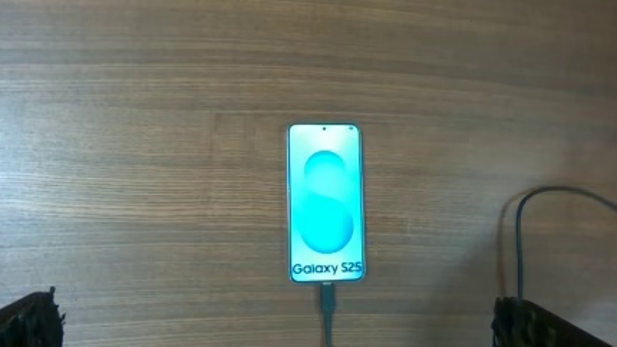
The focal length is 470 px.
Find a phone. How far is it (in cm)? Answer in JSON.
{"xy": [325, 145], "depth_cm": 43.7}
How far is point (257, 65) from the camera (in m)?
0.444
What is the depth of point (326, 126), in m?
0.438
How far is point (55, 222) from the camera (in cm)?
39.9
